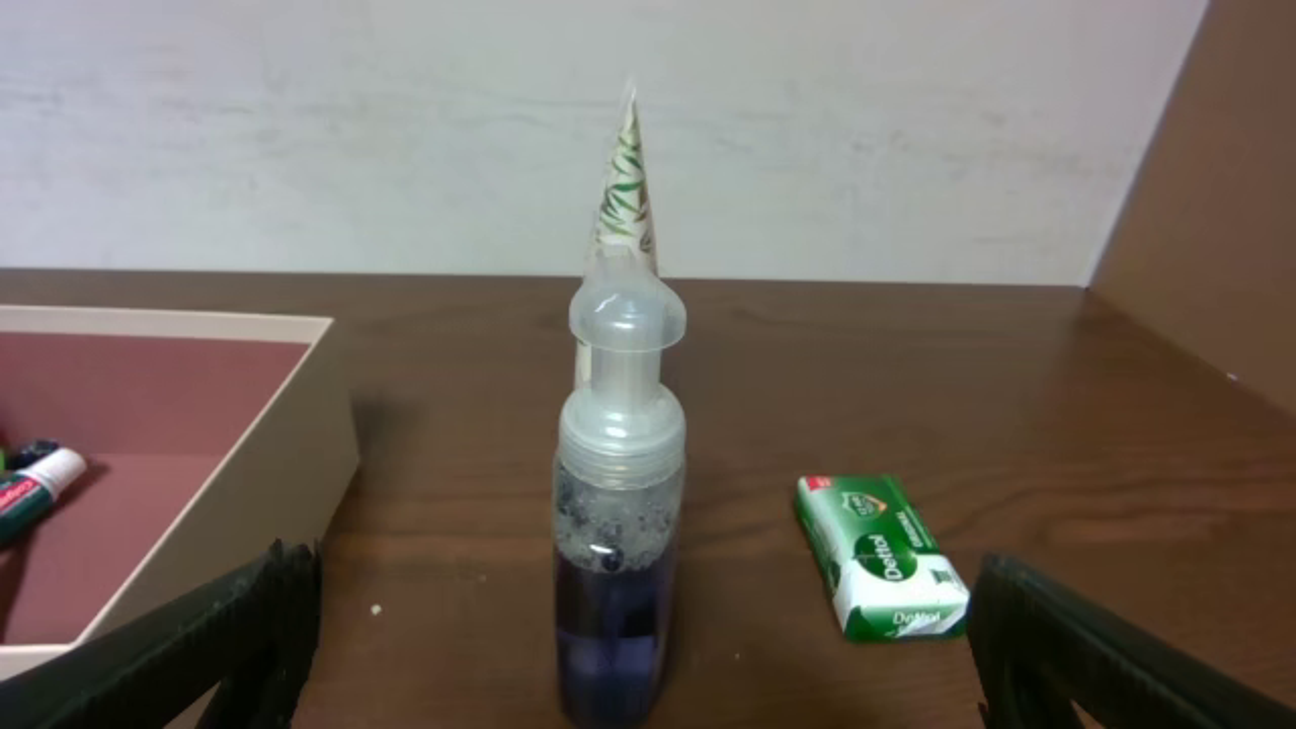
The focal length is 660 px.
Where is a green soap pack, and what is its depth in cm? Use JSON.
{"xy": [898, 590], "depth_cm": 28.3}
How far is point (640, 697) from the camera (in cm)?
24.4
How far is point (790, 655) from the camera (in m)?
0.285
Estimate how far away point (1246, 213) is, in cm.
52.4
